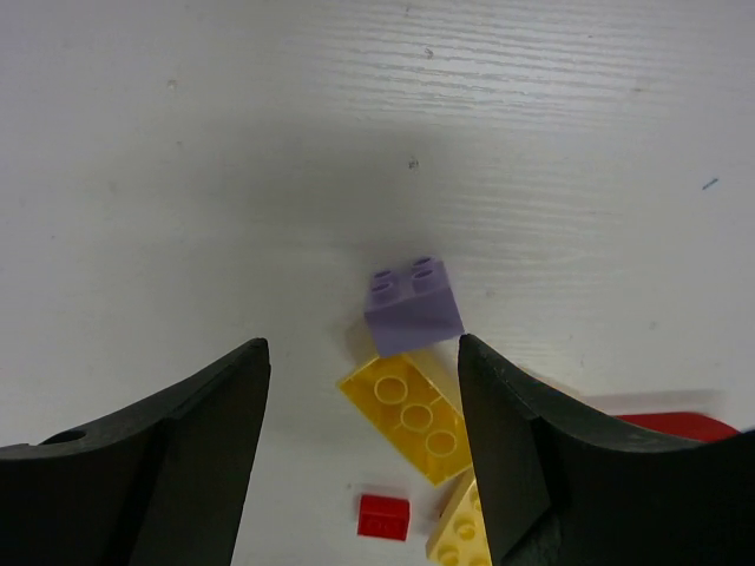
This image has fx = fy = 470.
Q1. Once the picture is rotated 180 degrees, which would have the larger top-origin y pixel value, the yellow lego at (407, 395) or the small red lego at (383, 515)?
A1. the yellow lego

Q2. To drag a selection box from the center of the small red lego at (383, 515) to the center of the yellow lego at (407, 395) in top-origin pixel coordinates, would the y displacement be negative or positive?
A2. negative

